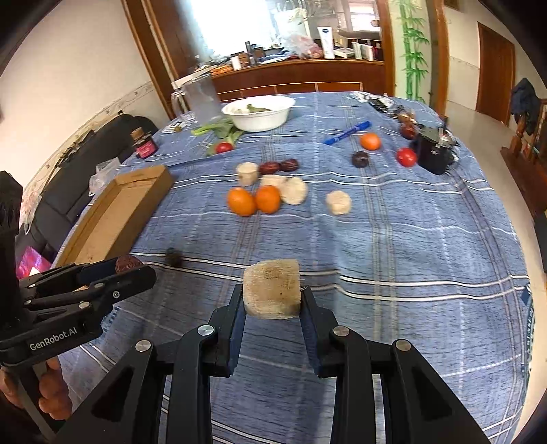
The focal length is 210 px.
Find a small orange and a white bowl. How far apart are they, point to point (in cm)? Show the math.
Small orange: at (240, 201), depth ≈ 24.0 cm
White bowl: at (251, 122), depth ≈ 36.8 cm
Difference in the image plane ≈ 18.2 cm
Depth difference = 36.8 − 24.0 = 12.8 cm
Distance = √(difference in the image plane² + depth difference²) = √(18.2² + 12.8²) = 22.3 cm
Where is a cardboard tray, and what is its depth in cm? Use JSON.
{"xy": [107, 233], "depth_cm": 31.6}
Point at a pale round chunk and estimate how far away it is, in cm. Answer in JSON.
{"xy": [338, 202], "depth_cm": 22.2}
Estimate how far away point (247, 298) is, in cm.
10.2
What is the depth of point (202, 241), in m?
0.249
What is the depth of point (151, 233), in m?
0.284
